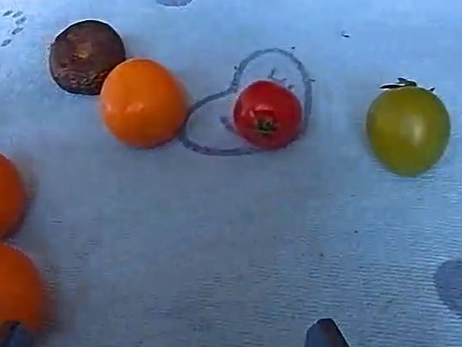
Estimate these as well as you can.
Prompt: Interpolating halfway from the green tomato at (405, 119) toward the dark brown fruit at (83, 55), is the new point to the right or left of where you started?
Response: left

Prompt: Assuming the lens faces south, is the green tomato at (405, 119) east or west of the dark brown fruit at (83, 55)?
Response: west

